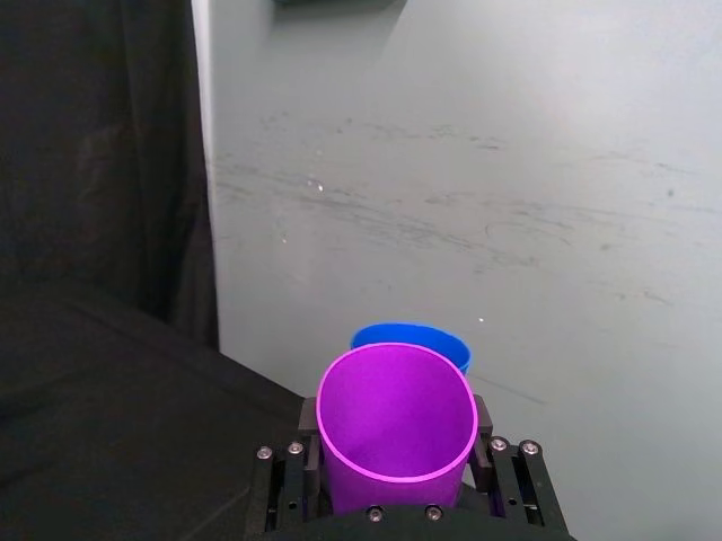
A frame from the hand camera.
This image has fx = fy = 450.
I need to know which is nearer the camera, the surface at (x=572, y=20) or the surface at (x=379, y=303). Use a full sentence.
The surface at (x=572, y=20) and the surface at (x=379, y=303) differ in depth, and the closer of them is the surface at (x=572, y=20).

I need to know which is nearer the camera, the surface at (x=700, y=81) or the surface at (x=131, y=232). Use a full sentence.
The surface at (x=700, y=81) and the surface at (x=131, y=232) differ in depth, and the closer of them is the surface at (x=700, y=81).

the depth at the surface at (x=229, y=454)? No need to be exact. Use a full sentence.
The camera sees the surface at (x=229, y=454) at a depth of 395 mm.

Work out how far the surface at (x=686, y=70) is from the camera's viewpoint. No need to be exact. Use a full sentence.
From the look of it, the surface at (x=686, y=70) is 444 mm from the camera.

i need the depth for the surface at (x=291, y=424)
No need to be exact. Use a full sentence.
Seen from the camera, the surface at (x=291, y=424) lies at a depth of 444 mm.

